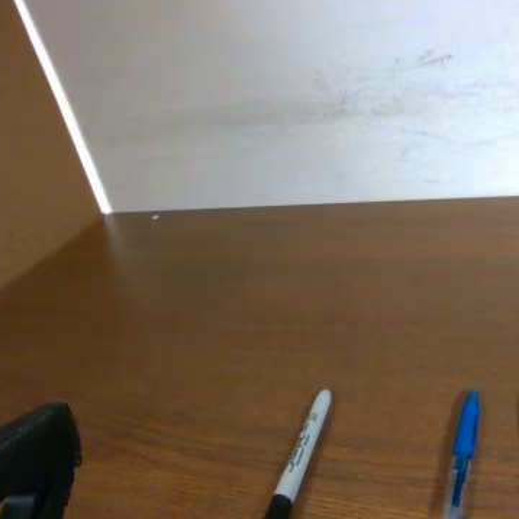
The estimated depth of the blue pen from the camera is 28cm.
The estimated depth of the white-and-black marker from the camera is 27cm.
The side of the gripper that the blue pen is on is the right.
